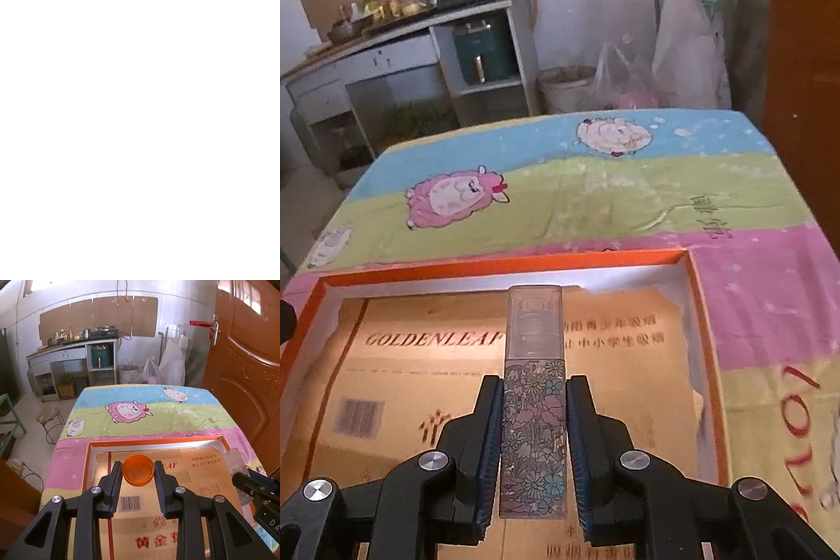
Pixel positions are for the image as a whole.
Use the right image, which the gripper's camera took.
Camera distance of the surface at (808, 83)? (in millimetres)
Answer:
574 millimetres
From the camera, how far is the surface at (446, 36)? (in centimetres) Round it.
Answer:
130 centimetres
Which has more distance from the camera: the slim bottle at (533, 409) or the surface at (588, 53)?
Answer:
The surface at (588, 53)
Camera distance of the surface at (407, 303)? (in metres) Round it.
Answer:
0.29 metres
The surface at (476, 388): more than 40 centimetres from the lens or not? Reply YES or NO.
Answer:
NO
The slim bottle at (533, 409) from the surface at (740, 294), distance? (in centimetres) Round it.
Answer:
20 centimetres
